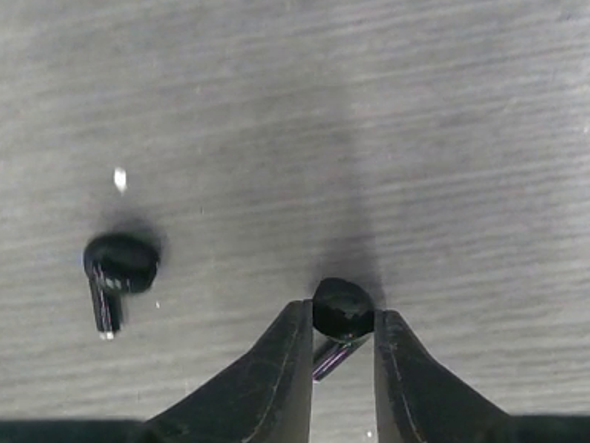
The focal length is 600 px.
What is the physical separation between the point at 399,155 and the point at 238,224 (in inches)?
1.71

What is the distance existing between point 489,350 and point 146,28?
0.12 metres

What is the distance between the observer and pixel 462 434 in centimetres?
7.2

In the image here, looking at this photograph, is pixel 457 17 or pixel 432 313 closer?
pixel 457 17

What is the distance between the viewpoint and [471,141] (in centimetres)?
13.7

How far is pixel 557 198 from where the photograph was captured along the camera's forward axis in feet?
0.45

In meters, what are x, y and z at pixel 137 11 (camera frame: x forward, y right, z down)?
(0.141, -0.035, -0.047)

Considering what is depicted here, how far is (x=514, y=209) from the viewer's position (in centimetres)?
14.0

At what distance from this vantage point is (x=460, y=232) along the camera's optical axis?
14.4 centimetres

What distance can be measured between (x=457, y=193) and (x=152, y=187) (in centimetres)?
7.5

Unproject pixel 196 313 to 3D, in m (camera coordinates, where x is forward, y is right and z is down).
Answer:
(0.163, -0.026, 0.025)

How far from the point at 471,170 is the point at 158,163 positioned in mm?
75

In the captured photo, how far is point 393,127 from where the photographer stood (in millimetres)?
139

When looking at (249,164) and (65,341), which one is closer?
(249,164)

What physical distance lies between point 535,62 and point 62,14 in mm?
107

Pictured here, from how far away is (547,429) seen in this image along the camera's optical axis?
0.03m

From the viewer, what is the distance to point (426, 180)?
141 millimetres

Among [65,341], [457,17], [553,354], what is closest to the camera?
[457,17]

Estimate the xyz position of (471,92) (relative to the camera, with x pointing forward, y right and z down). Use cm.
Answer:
(13.4, 4.0, -2.9)

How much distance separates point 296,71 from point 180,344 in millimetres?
80

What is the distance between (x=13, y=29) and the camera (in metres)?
0.15

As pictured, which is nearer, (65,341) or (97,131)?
(97,131)

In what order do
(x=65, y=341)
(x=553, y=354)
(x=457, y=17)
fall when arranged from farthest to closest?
1. (x=65, y=341)
2. (x=553, y=354)
3. (x=457, y=17)
